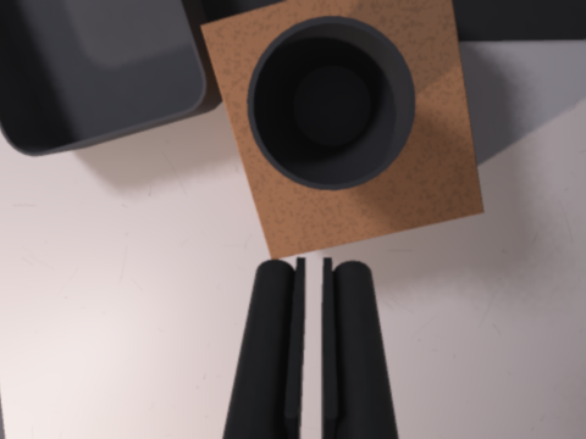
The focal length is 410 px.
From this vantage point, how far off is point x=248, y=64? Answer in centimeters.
26.1 cm
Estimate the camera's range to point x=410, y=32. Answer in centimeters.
24.7 cm
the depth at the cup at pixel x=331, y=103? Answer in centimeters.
25.9 cm
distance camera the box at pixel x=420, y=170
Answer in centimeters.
26.8 cm
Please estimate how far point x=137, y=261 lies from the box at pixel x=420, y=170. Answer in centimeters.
28.9 cm
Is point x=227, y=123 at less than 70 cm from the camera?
Yep
